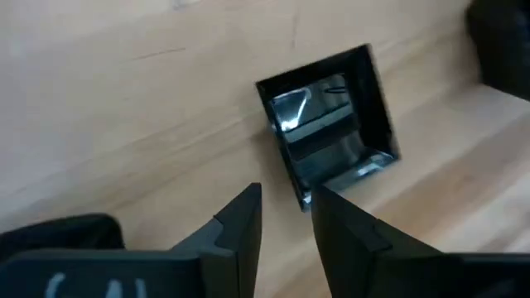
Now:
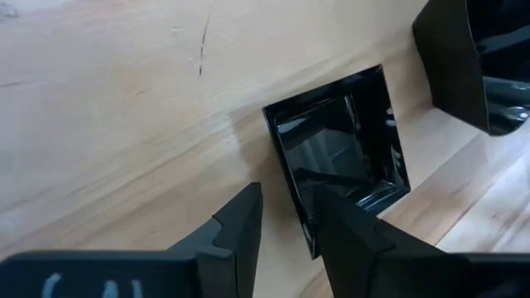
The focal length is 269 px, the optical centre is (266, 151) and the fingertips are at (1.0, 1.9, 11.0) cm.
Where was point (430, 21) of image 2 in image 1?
[480, 7]
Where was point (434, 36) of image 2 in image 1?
[485, 19]
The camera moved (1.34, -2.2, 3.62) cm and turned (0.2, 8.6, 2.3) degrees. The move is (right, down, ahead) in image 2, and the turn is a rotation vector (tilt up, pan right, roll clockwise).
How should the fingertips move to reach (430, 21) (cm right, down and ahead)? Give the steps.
Same point in image 1: (480, 7)
Lens distortion: small, but the shift is too small to rely on once the turn is undone
Depth ≈ 13.1 cm
Right of the camera = (x - centre x) · depth / focal length = (430 - 266) · 13.1 / 269 = 8.0 cm
Down from the camera = (y - centre y) · depth / focal length = (21 - 151) · 13.1 / 269 = -6.3 cm
From the fingertips = (right, down, depth) - fingertips = (8.0, -6.3, 13.1) - (1.0, 1.9, 11.0) = (7.0, -8.2, 2.1) cm
Is that point where the fingertips would close? no
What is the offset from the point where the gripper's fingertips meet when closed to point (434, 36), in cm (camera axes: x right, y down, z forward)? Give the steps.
Same point in image 1: (485, 19)
Lens distortion: small
Without the rotation = (485, 19) rotated by (-0.2, -8.6, -2.3) degrees = (420, 26)
Disparity in x = 420 - 434 = -14 px
Pixels from centre = 420 - 266 = 154 px
Depth = (focal length · move right - pixels from centre · move ahead) / disparity = (269 · 1.34 - 154 · 3.62) / (-14) = (360.46 - 557.48) / (-14) = -197.02 / (-14) = 14.1 cm
Right of the camera = (x - centre x) · depth / focal length = (434 - 266) · 14.1 / 269 = 8.8 cm
Down from the camera = (y - centre y) · depth / focal length = (36 - 151) · 14.1 / 269 = -6.0 cm
From the fingertips = (right, down, depth) - fingertips = (8.8, -6.0, 14.1) - (1.0, 1.9, 11.0) = (7.8, -7.9, 3.1) cm
Is that point where the fingertips would close? no
